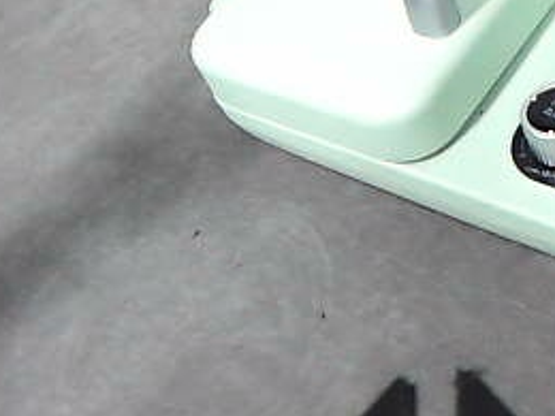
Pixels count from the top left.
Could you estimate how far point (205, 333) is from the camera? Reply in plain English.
The camera is separated from point (205, 333) by 20.0 inches.
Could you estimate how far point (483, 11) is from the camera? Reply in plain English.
The camera is separated from point (483, 11) by 17.0 inches.
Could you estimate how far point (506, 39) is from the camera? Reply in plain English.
The camera is separated from point (506, 39) by 17.2 inches.
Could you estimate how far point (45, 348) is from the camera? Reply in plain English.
The camera is separated from point (45, 348) by 21.9 inches.
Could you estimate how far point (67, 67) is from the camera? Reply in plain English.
The camera is separated from point (67, 67) by 28.3 inches.
